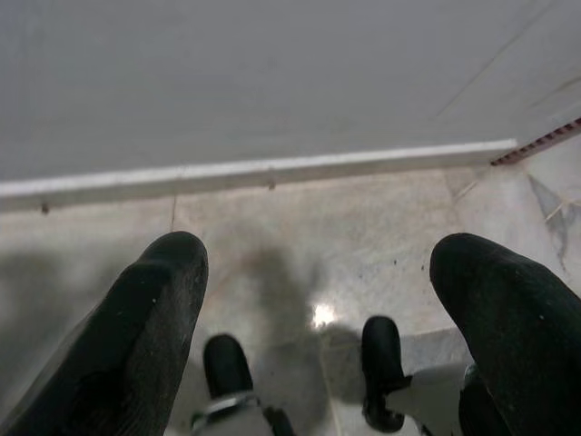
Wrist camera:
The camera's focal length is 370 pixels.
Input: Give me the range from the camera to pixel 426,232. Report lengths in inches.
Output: About 29.5 inches.
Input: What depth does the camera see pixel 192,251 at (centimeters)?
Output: About 9.3 centimeters.
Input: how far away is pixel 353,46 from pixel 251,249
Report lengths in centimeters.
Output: About 40.4 centimeters.
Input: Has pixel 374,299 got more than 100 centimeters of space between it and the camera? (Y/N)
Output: N.
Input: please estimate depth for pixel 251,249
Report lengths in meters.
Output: About 0.667 meters.
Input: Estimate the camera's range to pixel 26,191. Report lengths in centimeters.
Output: About 54.3 centimeters.
